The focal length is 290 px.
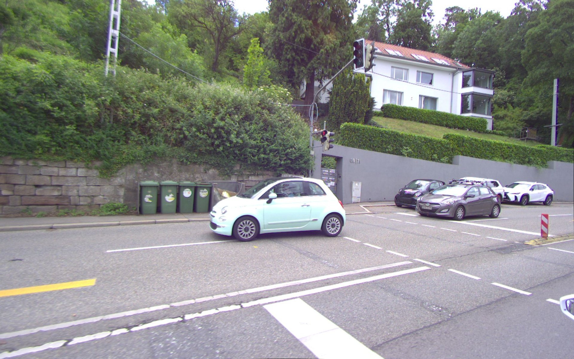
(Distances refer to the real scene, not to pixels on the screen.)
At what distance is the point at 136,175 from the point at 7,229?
3.69 meters

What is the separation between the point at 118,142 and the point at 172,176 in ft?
6.63

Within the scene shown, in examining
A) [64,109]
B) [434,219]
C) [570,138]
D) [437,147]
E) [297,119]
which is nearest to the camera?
[64,109]

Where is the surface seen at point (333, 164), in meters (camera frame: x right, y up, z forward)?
(2.66, 1.01, 17.71)

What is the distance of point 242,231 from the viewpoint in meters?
6.74

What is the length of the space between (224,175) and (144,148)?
3010 mm

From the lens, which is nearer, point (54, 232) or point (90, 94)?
point (54, 232)

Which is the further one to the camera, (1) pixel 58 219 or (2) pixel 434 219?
(2) pixel 434 219

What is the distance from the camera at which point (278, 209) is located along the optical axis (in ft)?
22.9

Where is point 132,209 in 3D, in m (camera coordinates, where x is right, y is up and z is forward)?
(-5.22, -0.90, 9.82)

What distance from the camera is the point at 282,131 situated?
13.4 meters

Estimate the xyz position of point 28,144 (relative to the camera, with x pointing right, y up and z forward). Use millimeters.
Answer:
(-7463, 1014, 8441)

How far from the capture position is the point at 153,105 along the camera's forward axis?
10996 mm

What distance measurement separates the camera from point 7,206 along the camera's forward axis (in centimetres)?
838

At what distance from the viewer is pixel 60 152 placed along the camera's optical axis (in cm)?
885

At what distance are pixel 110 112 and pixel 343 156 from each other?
11381mm

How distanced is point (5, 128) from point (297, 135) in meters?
10.6

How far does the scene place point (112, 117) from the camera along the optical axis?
34.4 ft

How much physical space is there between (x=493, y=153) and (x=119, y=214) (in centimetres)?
2605

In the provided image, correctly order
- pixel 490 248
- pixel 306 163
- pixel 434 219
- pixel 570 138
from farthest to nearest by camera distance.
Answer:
pixel 570 138 → pixel 306 163 → pixel 434 219 → pixel 490 248

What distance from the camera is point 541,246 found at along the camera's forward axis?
6.96 m

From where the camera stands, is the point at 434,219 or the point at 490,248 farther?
the point at 434,219

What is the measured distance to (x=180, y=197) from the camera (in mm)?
10051
